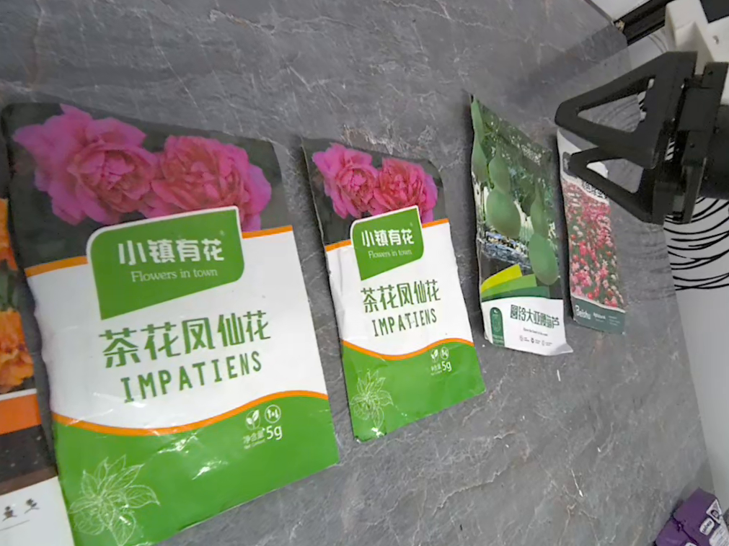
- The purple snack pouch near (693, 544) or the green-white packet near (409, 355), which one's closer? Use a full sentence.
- Of the purple snack pouch near (693, 544) and the green-white packet near (409, 355), the one nearer the lens is the green-white packet.
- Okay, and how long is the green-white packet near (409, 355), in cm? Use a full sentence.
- The overall length of the green-white packet near (409, 355) works out to 14.3 cm.
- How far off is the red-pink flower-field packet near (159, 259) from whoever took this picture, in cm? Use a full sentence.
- The estimated depth of the red-pink flower-field packet near (159, 259) from the camera is 18.5 cm.
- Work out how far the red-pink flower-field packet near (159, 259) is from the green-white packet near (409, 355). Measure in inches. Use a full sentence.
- Measured point to point, the red-pink flower-field packet near (159, 259) and the green-white packet near (409, 355) are 5.3 in apart.
